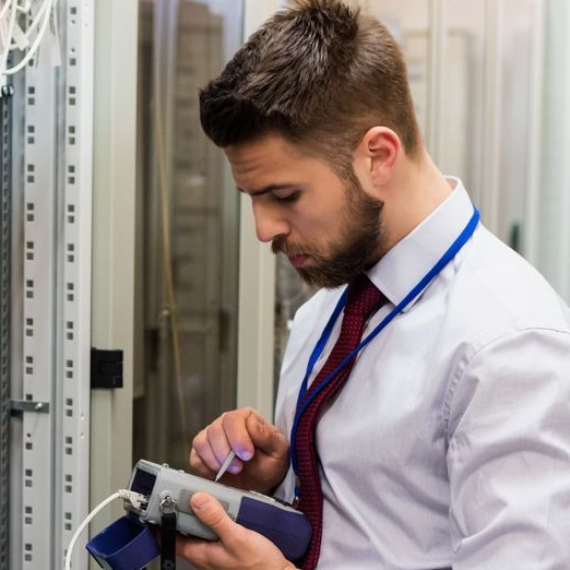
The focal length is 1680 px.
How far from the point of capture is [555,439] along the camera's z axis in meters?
1.52

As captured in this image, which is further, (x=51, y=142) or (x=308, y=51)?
(x=51, y=142)

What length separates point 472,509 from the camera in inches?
60.2

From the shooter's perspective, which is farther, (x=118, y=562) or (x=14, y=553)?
(x=14, y=553)

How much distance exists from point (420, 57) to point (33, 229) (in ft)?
4.87

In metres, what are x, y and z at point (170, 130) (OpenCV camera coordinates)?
(-0.16, -0.21, 2.35)

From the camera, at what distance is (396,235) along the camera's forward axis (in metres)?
1.68

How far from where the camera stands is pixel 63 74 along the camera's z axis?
208 centimetres

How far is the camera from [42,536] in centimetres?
212

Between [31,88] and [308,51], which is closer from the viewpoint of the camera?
[308,51]

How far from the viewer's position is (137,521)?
66.7 inches

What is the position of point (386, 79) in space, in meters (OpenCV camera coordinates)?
(0.10, -0.19, 1.63)

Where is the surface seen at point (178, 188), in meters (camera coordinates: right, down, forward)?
(-0.15, -0.14, 2.38)

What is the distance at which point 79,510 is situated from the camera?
2098 millimetres

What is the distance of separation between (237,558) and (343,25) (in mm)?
523

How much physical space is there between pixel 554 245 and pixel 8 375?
3.03 m

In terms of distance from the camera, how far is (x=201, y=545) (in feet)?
5.44

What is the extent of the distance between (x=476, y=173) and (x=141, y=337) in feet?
5.94

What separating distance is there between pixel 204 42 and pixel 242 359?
0.47 m

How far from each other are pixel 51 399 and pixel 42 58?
0.42m

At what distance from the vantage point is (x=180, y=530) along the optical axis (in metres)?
1.67
